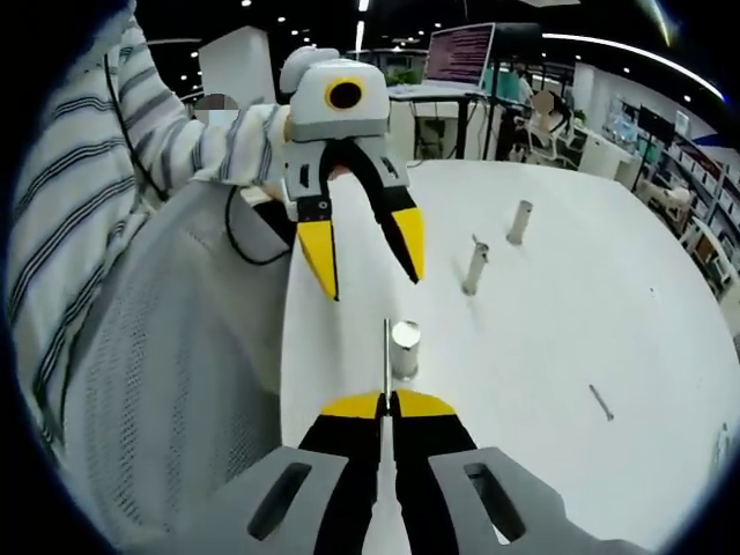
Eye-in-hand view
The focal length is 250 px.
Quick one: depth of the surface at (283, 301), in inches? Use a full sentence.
Measured from the camera, the surface at (283, 301) is 11.5 in away.
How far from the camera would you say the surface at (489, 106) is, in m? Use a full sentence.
Measured from the camera, the surface at (489, 106) is 1.388 m away.
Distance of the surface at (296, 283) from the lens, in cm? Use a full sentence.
From where the picture was taken, the surface at (296, 283) is about 27.9 cm away.
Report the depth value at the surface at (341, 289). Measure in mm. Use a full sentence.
The z-distance from the camera to the surface at (341, 289) is 270 mm.
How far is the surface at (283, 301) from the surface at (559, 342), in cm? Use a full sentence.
Taking depth into account, the surface at (283, 301) and the surface at (559, 342) are 32.6 cm apart.
